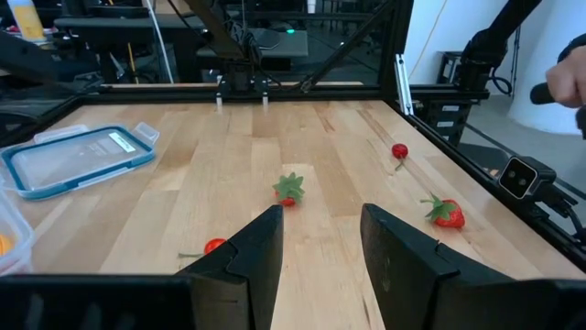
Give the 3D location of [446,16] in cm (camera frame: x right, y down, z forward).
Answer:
(158.4, -160.0, 308.7)

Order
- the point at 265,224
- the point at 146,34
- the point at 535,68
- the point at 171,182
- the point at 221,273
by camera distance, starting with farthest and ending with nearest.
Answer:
1. the point at 535,68
2. the point at 146,34
3. the point at 171,182
4. the point at 265,224
5. the point at 221,273

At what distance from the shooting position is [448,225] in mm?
334

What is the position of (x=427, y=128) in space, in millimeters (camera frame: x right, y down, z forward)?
(268, -81, 603)

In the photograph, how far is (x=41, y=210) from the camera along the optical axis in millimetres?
350

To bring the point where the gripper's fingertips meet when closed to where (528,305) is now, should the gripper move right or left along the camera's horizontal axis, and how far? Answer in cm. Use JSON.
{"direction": "right", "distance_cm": 2.0}

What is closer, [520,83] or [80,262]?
[80,262]

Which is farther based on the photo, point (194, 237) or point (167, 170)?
point (167, 170)

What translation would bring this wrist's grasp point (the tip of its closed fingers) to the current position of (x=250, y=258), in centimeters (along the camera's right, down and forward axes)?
(-2.0, 0.1, -4.2)

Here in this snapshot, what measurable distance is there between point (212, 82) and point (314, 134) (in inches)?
23.17

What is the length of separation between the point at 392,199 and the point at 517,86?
12.158 ft

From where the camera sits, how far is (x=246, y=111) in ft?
2.179

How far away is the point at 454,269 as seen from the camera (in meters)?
0.060

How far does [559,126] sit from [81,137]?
12.215 ft

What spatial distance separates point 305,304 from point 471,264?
0.214 m

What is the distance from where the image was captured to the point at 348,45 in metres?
0.692

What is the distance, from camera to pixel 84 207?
0.356 meters

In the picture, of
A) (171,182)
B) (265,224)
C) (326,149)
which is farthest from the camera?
(326,149)

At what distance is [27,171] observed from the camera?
41.2cm

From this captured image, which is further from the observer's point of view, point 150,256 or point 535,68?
point 535,68

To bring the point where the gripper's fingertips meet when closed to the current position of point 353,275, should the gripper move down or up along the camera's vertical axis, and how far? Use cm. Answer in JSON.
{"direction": "down", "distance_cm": 8.2}

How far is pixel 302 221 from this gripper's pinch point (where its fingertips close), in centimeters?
24.1

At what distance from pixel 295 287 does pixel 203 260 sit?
0.221 metres

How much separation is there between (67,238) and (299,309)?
258mm

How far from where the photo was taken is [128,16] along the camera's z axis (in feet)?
3.320

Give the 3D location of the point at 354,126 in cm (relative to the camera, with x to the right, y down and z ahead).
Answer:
(12.0, -8.6, 60.3)

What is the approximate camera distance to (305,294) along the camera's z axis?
0.858ft
